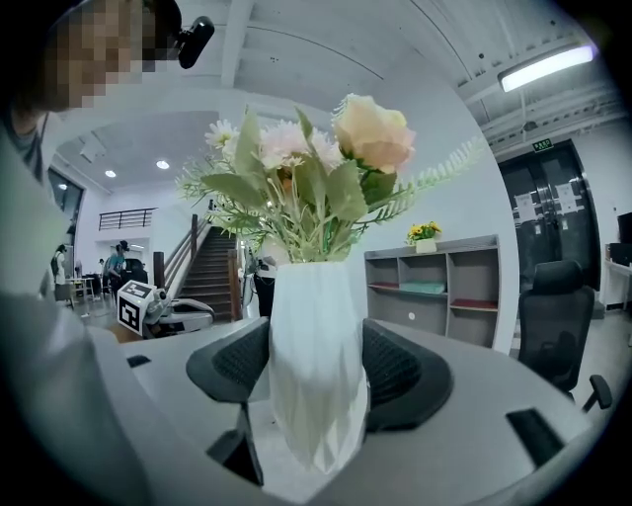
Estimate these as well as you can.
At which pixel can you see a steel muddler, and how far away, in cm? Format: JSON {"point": null, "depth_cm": null}
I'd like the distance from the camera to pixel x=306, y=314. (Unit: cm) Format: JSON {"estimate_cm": 7.6}
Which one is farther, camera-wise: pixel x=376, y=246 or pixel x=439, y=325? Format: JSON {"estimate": "pixel x=376, y=246"}
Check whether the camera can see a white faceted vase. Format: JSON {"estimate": true}
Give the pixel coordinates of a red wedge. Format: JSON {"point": null}
